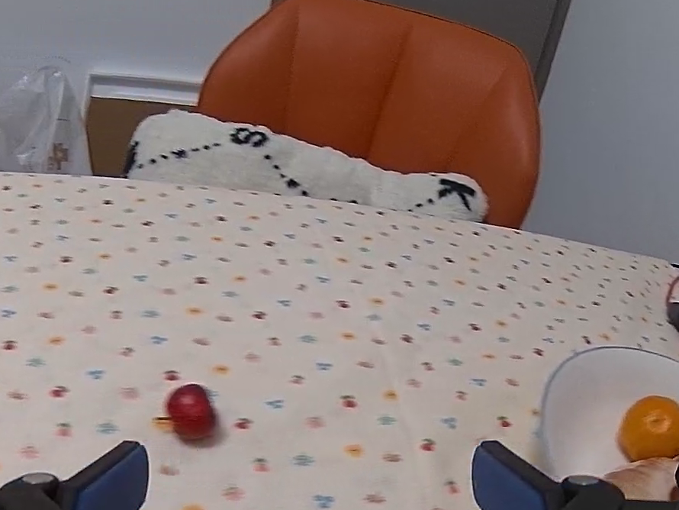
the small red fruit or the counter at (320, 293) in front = The small red fruit
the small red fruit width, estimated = 0.8 inches
